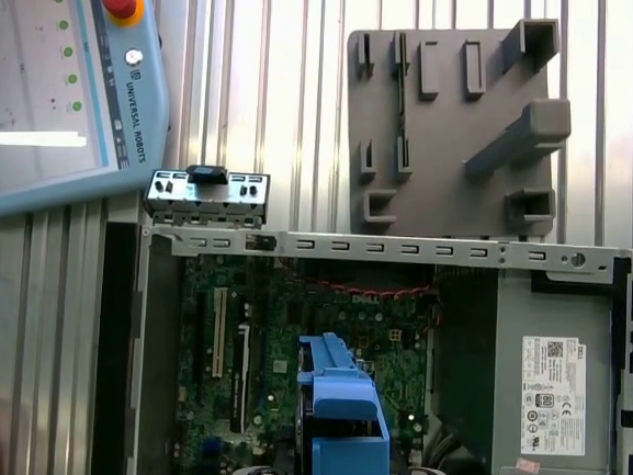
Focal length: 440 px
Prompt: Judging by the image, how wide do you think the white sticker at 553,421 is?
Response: Close to 0.042 m.

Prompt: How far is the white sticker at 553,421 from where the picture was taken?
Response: Somewhere near 0.283 m.

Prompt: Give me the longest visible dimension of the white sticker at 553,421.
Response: Somewhere around 0.076 m.

